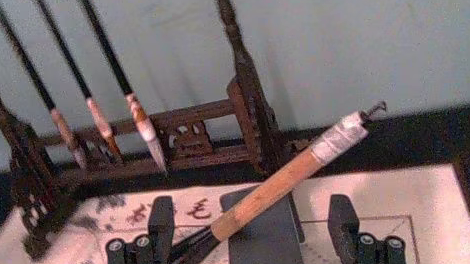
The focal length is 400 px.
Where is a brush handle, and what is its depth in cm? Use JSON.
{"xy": [348, 132], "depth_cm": 21.2}
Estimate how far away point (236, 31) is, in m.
0.297
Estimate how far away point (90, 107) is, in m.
0.344
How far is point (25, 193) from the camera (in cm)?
39.1
